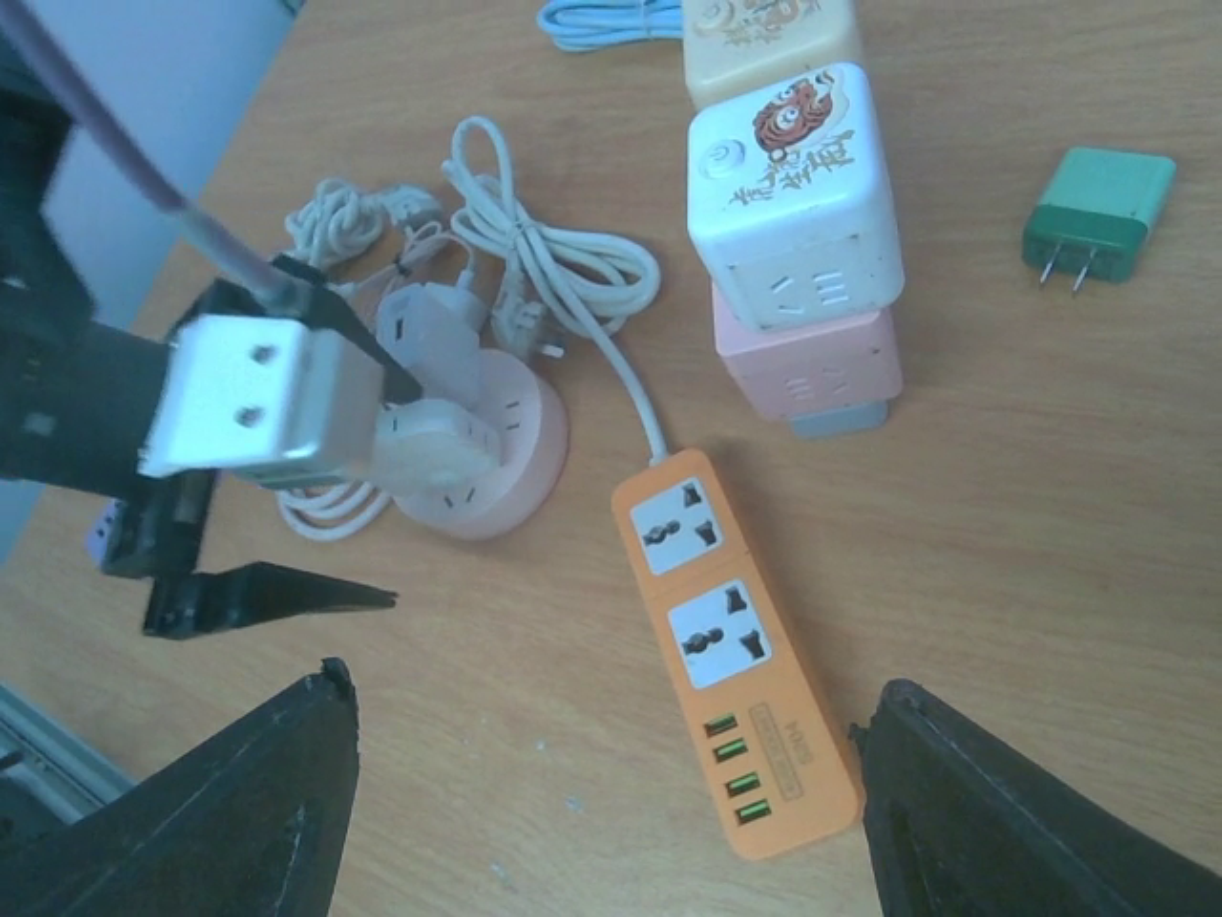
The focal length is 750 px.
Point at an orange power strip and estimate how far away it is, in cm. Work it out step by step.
Location: (774, 755)
Endpoints: (668, 461), (806, 841)
Size in pixels = √((806 - 668)² + (841 - 461)²) = 404 px
Real size ≈ 15.5 cm
Distance = focal length × real size / size in pixels = 750 × 15.5 / 404 = 28.8 cm
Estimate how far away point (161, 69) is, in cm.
69.8
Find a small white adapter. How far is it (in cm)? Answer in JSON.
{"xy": [791, 209], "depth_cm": 21.0}
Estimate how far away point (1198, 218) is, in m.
0.30
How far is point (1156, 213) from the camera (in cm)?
28.6
